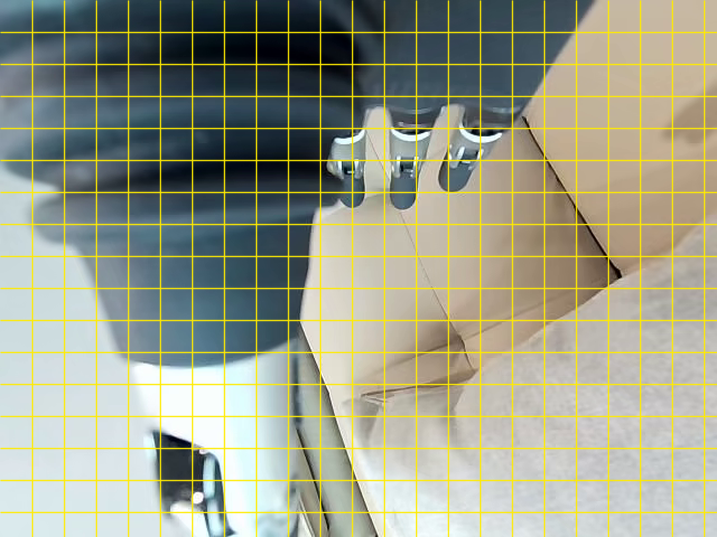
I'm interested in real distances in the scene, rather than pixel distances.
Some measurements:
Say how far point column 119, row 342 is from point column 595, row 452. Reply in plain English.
Somewhere around 18.0 cm.
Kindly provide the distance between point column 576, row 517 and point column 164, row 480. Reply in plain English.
16.7 cm
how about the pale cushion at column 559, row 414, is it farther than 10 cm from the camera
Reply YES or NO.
YES.
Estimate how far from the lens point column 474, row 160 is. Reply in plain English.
15.4 cm from the camera.
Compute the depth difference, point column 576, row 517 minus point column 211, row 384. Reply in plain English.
It's 9.1 cm farther away.
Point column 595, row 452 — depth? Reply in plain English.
Looks like 14.4 cm.
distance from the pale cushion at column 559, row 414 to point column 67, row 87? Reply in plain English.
Estimated: 20.1 cm.
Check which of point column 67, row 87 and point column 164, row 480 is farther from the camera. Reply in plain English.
Farther: point column 164, row 480
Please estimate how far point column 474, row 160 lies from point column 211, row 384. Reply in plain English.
I'd say 14.7 cm.
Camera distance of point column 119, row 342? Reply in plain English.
It's roughly 6.0 cm from the lens.
